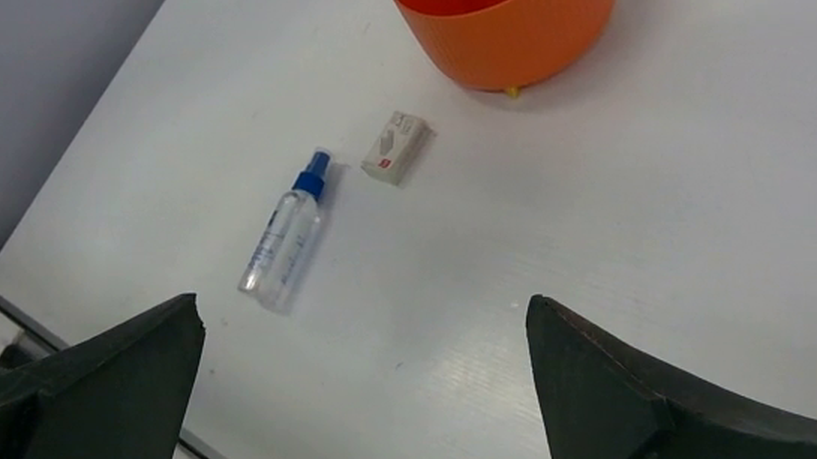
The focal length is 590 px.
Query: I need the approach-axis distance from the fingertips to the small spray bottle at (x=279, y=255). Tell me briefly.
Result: Approx. 7.6 inches.
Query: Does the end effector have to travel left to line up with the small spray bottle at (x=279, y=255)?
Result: yes
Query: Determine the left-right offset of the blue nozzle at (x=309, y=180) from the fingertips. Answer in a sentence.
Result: My estimate is 2.2 inches left.
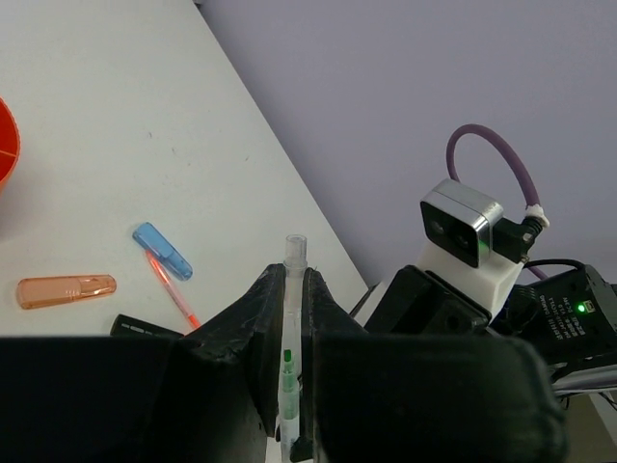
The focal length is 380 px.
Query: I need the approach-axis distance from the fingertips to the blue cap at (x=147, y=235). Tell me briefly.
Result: Approx. 7.7 inches.
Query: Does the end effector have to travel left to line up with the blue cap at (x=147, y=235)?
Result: yes
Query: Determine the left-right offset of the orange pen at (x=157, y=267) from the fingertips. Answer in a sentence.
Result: My estimate is 6.8 inches left.
